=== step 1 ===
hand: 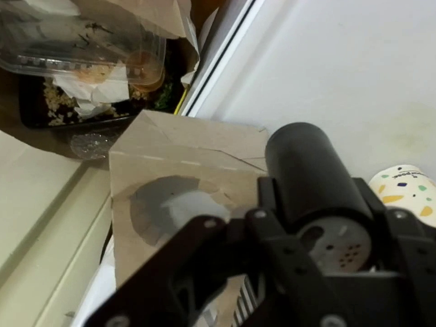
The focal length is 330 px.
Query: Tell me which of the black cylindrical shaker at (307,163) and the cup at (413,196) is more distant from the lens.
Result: The cup
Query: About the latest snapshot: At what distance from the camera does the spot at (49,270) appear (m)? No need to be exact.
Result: 0.47m
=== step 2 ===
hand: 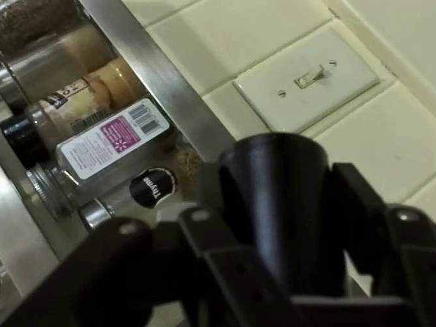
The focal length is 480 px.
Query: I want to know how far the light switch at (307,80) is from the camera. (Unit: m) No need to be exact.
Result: 0.41m
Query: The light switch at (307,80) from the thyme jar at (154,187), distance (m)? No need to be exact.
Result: 0.18m
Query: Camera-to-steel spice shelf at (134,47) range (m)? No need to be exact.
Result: 0.31m
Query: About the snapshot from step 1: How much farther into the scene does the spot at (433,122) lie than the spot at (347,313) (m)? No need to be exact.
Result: 0.21m
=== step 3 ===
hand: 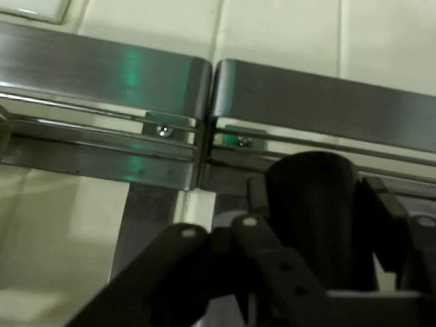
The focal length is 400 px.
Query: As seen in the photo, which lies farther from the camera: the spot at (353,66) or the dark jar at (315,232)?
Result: The spot at (353,66)
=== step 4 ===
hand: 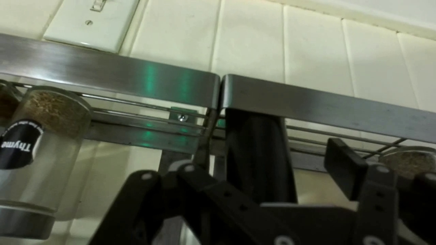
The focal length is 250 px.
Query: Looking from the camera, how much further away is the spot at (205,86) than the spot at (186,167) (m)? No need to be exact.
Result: 0.03m
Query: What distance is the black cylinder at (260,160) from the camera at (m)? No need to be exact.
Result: 0.13m
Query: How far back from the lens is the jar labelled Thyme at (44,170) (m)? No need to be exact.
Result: 0.15m
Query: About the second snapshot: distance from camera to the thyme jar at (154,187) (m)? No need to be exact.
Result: 0.30m
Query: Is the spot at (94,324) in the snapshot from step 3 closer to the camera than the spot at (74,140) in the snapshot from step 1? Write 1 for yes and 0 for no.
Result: 1
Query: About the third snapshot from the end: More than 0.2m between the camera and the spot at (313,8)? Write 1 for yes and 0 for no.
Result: 1
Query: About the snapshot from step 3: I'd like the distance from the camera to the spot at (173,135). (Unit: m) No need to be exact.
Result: 0.22m
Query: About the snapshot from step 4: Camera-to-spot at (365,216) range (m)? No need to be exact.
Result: 0.08m
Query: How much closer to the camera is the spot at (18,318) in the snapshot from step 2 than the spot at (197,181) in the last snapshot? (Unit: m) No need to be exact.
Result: 0.02m
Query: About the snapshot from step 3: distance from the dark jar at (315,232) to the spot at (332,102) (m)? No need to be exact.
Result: 0.05m
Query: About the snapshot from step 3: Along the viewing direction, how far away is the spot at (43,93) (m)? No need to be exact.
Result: 0.14m
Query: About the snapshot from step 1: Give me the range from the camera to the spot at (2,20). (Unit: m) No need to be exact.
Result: 0.45m
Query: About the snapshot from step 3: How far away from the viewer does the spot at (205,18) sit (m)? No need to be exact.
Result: 0.26m
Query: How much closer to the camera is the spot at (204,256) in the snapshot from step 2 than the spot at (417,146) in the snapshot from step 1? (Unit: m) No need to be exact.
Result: 0.19m
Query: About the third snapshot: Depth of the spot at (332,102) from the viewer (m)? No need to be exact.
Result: 0.14m
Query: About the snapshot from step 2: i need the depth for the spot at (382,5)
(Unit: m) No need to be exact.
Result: 0.45m
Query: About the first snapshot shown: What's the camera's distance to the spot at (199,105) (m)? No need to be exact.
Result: 0.29m
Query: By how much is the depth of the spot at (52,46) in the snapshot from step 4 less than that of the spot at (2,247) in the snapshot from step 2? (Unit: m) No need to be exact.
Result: 0.11m
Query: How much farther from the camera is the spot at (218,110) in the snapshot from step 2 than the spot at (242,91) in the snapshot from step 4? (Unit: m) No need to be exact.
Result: 0.25m
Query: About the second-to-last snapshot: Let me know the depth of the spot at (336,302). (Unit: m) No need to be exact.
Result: 0.09m
